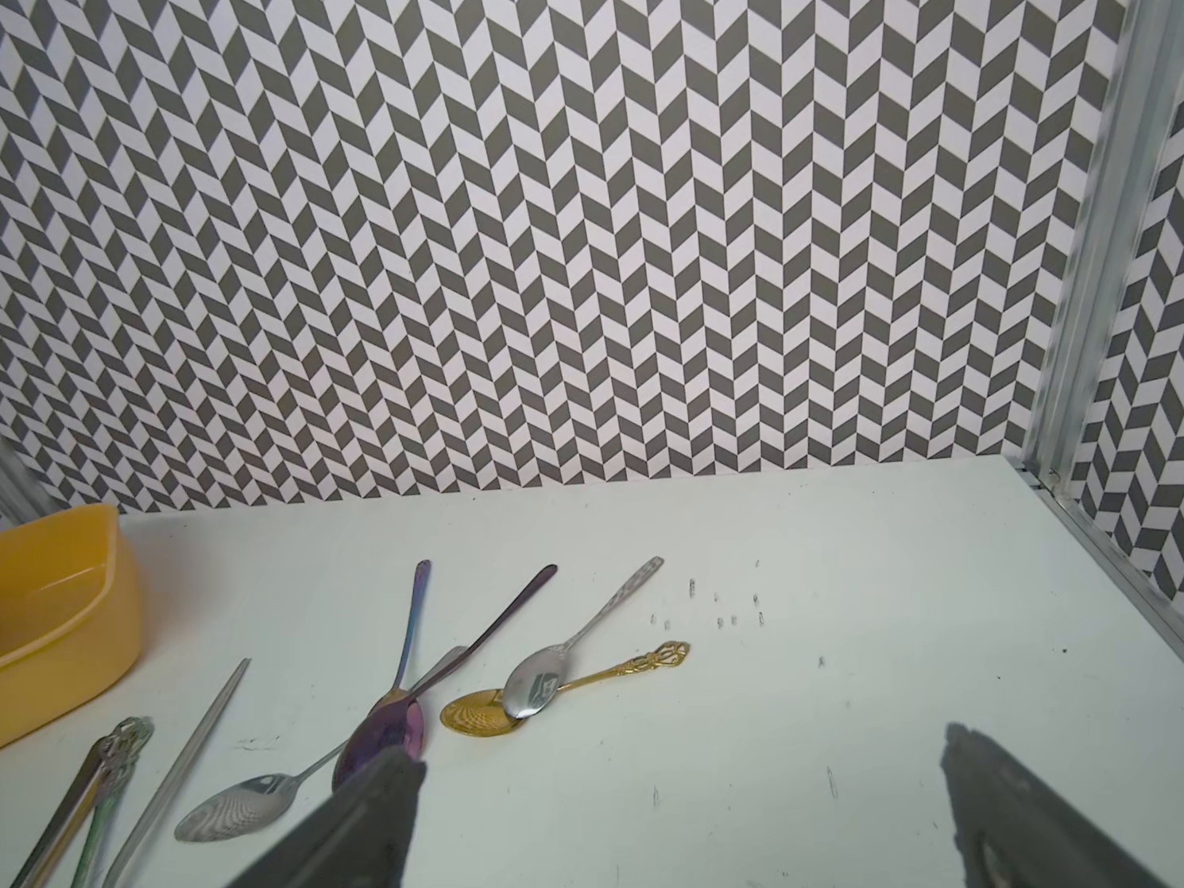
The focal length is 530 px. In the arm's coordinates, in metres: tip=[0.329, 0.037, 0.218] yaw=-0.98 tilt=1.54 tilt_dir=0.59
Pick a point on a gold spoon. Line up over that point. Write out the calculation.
Gold spoon: pixel (476, 712)
Where the gripper would land: below the picture
Offset right in the picture ≈ -0.136 m
Offset up in the picture ≈ 0.173 m
Picture right, in the arm's axes = (cos(yaw), sin(yaw)) = (cos(-0.98), sin(-0.98)) = (0.557, -0.830)
Picture up, in the arm's axes = (-sin(yaw), cos(yaw)) = (0.830, 0.557)
Move = offset right · picture right + offset up · picture up = -0.136 · (0.557, -0.830) + 0.173 · (0.830, 0.557) = (0.068, 0.209) m
Target = tip + move = (0.329, 0.037) + (0.068, 0.209) = (0.397, 0.246) m
Length of the move = √(0.068² + 0.209²) = 0.220 m
Lined up before moving (within 0.02 m)? 0.220 ≥ 0.02, so no
